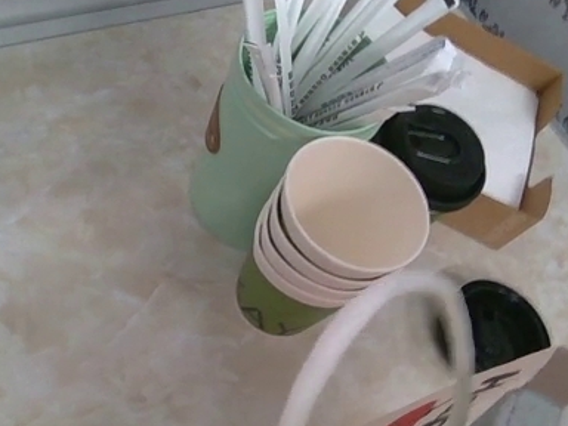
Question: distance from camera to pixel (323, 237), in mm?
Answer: 350 mm.

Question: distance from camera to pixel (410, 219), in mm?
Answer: 341 mm.

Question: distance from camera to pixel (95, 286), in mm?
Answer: 418 mm.

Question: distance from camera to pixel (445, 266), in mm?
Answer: 533 mm.

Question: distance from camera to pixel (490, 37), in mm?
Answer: 632 mm.

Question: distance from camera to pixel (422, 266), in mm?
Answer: 524 mm.

